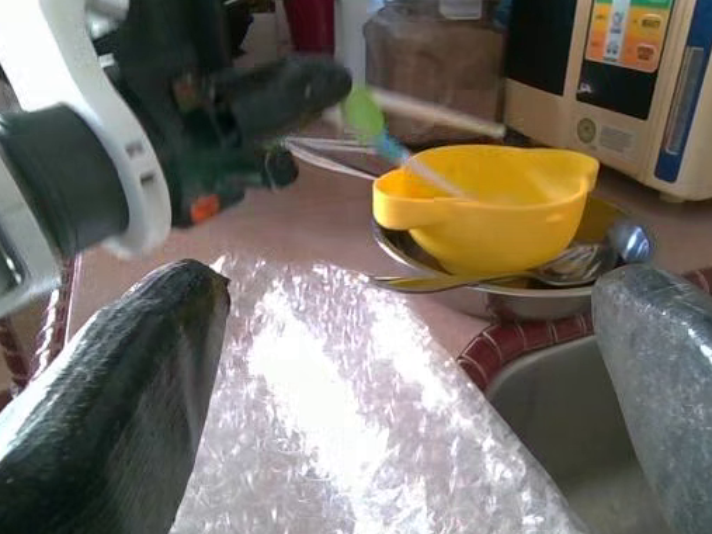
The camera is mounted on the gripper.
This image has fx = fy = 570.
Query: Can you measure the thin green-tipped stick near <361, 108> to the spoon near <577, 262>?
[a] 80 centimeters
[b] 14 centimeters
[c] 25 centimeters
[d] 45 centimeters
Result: [b] 14 centimeters
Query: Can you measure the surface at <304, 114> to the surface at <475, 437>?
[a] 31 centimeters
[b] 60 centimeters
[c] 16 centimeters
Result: [c] 16 centimeters
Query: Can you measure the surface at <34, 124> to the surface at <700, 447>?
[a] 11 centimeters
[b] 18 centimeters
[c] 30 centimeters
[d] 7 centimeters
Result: [b] 18 centimeters
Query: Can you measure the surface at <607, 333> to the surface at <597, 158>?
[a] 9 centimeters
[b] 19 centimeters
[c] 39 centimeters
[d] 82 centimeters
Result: [c] 39 centimeters
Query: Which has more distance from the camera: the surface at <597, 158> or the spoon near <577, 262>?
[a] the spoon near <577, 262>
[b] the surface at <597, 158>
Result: [b] the surface at <597, 158>
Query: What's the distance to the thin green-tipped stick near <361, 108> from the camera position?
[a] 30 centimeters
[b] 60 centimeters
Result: [a] 30 centimeters
